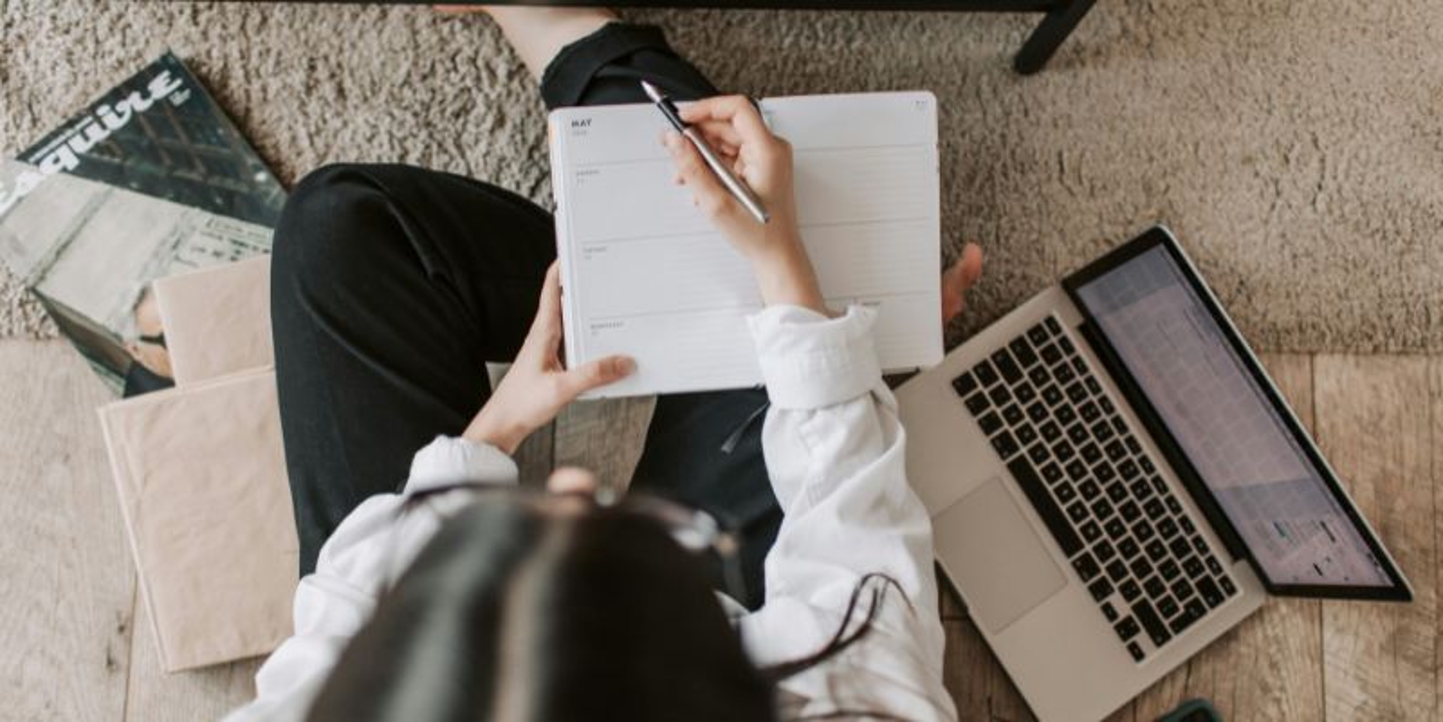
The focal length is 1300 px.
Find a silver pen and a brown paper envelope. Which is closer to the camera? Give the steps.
Silver pen: pixel (707, 154), depth: about 87.2 cm
Brown paper envelope: pixel (206, 517), depth: about 105.6 cm
Comparison: 87.2 < 105.6
Answer: silver pen
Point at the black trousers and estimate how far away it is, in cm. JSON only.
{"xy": [460, 311], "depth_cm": 98.9}
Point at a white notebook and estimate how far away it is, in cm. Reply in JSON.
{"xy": [707, 280], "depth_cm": 91.8}
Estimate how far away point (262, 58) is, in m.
1.18
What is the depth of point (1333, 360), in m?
1.14
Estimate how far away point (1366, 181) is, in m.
1.17
